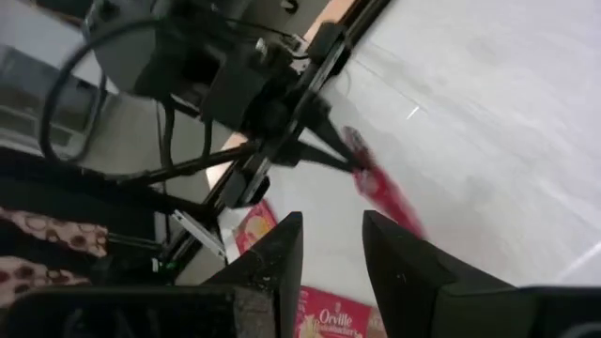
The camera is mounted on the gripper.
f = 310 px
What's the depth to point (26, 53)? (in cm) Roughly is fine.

about 395 cm

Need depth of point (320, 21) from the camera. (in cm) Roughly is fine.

about 69 cm

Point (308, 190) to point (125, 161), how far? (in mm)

about 4197 mm

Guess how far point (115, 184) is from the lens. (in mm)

about 565 mm

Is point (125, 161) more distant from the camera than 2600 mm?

yes

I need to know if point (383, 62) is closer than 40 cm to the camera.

no

